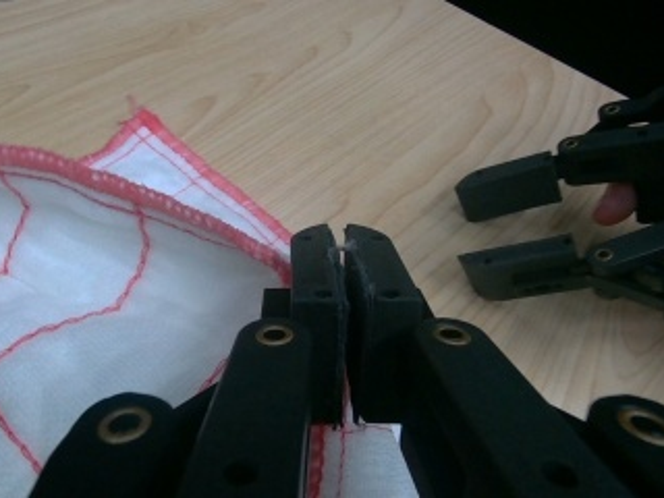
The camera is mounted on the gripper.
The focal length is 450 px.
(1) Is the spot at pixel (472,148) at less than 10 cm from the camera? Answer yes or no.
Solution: no
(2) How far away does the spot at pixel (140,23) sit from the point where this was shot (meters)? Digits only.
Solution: 0.26
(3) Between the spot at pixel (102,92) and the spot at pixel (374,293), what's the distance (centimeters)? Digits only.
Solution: 21
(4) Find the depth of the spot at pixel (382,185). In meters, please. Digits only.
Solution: 0.22
